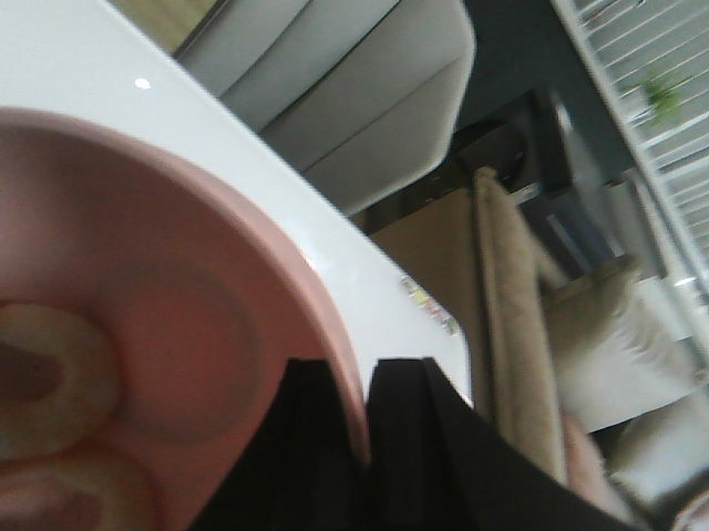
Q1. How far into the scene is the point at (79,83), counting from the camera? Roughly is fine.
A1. 45 centimeters

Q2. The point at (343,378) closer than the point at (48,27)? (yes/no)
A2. yes

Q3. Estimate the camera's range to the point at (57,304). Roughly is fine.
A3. 17 centimeters

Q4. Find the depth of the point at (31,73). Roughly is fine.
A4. 42 centimeters

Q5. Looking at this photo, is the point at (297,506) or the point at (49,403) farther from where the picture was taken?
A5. the point at (49,403)

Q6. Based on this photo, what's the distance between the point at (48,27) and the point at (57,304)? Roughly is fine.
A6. 38 centimeters

